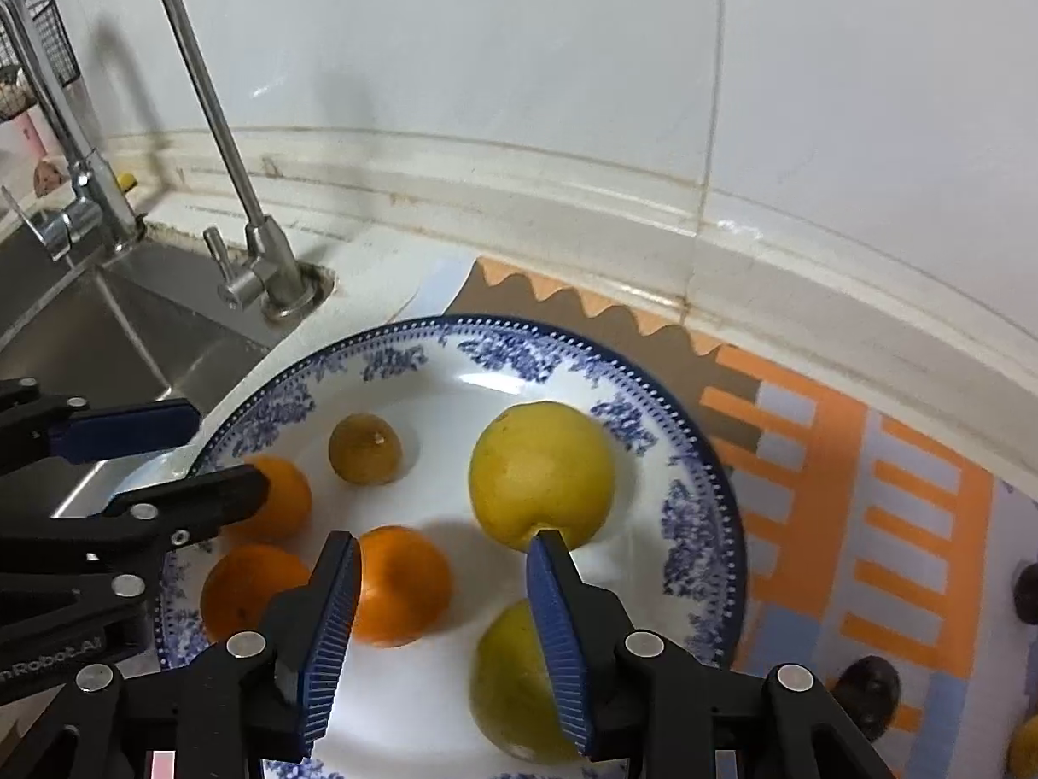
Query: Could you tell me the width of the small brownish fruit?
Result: About 1.1 inches, judging by the image.
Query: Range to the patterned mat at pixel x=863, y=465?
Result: That's 6.7 inches.
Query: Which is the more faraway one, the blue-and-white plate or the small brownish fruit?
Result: the small brownish fruit
